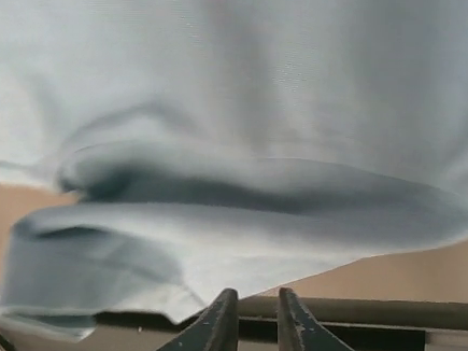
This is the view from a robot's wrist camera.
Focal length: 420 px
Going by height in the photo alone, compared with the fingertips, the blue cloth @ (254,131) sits higher.
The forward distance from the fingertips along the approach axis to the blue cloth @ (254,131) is 6.1 centimeters.
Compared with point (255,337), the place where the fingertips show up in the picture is higher.
